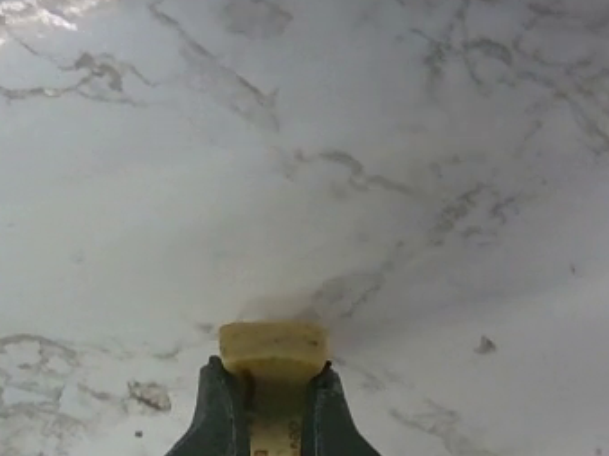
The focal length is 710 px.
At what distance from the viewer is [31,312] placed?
0.152 m

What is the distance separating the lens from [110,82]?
0.416ft

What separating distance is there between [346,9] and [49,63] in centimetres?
5.2

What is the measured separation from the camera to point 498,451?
0.192m

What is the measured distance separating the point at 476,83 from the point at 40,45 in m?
0.078

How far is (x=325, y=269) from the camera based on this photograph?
15.3cm

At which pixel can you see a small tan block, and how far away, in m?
[272,341], 0.142 m

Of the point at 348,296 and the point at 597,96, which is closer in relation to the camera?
the point at 597,96

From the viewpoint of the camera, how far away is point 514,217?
150mm

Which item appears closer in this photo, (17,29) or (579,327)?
(17,29)

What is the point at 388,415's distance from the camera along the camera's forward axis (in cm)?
18.0

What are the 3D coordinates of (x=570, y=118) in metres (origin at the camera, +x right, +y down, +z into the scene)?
(0.051, -0.021, 0.139)

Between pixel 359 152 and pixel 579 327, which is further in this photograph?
pixel 579 327

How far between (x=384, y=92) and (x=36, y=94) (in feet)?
0.206

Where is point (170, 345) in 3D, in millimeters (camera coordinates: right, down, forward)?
(-31, 27, 160)

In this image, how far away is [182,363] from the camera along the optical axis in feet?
0.537

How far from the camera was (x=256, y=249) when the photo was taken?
0.148m
